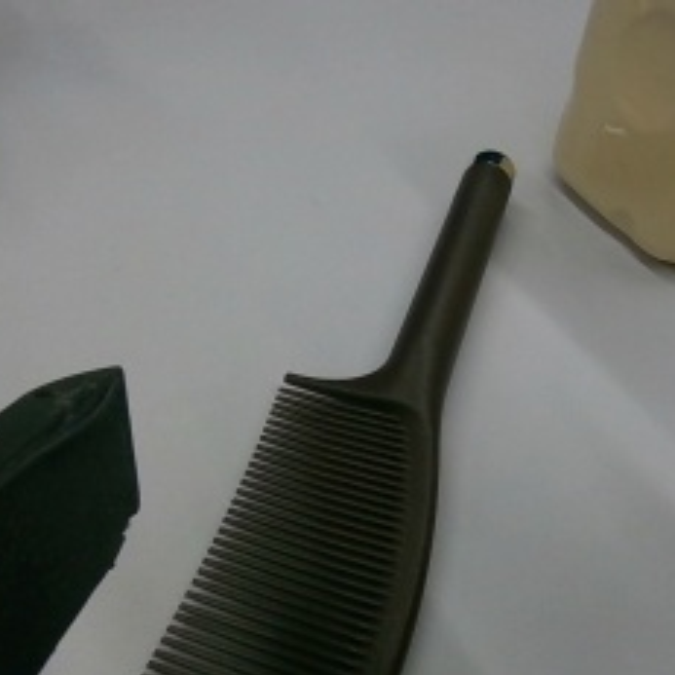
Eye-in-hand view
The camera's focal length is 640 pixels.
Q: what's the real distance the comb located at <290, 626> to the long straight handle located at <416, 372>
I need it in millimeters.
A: Roughly 73 mm in a straight line.
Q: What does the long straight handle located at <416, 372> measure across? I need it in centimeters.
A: 1.7 cm
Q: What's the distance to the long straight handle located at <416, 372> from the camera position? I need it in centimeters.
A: 17.7 cm from the camera.
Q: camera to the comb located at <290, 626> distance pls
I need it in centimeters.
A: 13.7 cm or so.
